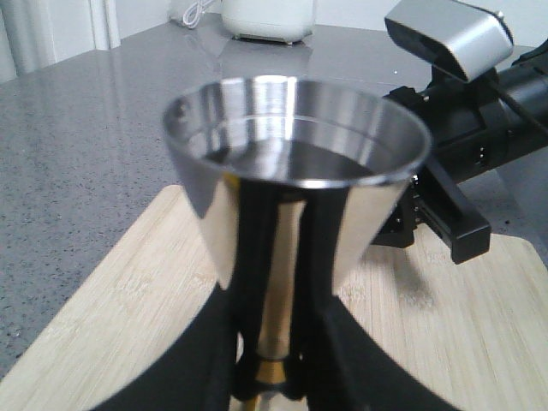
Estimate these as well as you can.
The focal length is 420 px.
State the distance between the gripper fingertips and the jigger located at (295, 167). roughly 45 mm
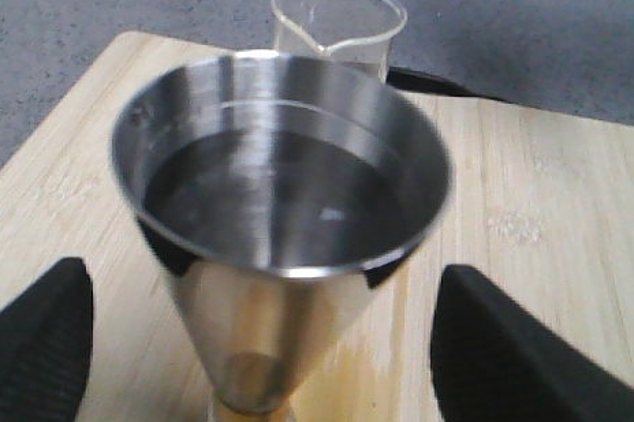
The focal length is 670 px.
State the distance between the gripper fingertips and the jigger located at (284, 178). roughly 25 mm
